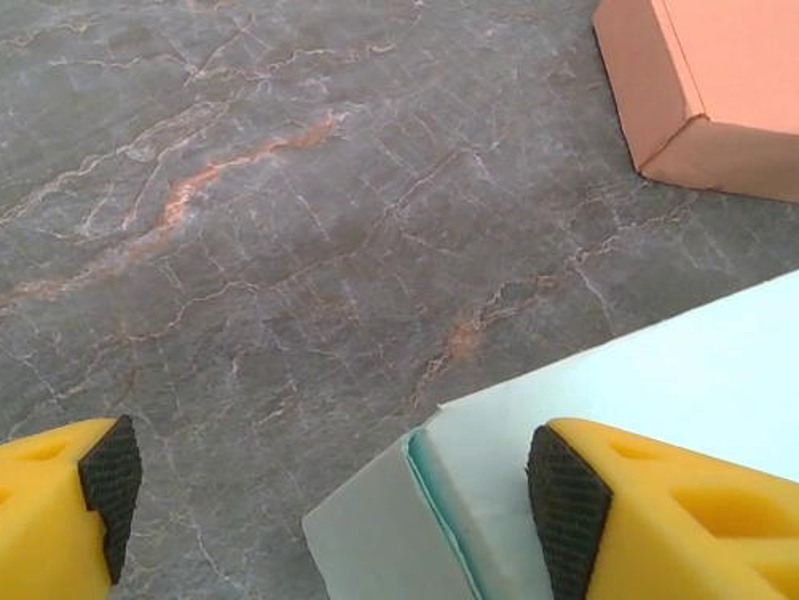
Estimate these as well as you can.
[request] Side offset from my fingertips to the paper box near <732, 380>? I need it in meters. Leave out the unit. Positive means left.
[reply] -0.076
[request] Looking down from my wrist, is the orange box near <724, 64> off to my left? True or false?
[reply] false
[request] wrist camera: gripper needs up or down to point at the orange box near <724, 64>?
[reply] up
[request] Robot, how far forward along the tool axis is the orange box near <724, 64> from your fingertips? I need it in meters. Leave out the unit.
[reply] 0.204
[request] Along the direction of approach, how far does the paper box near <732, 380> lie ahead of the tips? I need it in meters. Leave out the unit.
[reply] 0.025
